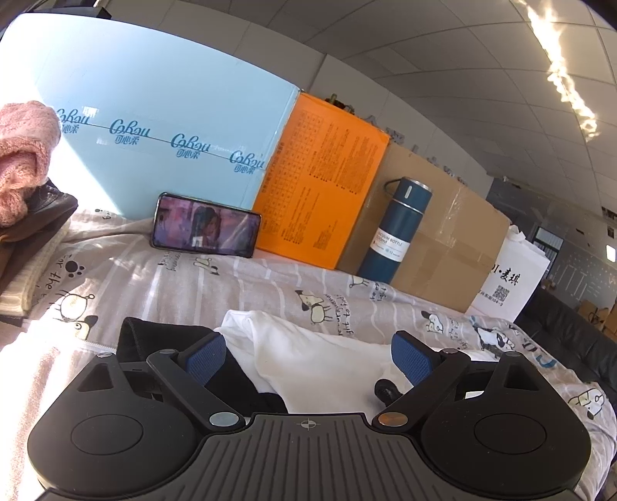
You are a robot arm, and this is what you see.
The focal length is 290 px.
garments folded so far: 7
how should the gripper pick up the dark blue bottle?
grip it firmly around the middle of its body and keep it upright as you lift.

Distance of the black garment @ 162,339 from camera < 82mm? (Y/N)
N

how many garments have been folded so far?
7 garments

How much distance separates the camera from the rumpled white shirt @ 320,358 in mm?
225mm

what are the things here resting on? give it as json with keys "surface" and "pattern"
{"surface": "a light, wrinkled cloth", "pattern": "cartoon animals and paw prints"}

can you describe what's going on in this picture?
a gripper is reaching over a light patterned cloth with some crumpled black and white fabric lying in front of it. behind that are a phone with its screen on, a dark blue bottle, and a row of blue, orange and brown boxes. it's an indoor room with a panelled ceiling and a bright light overhead.

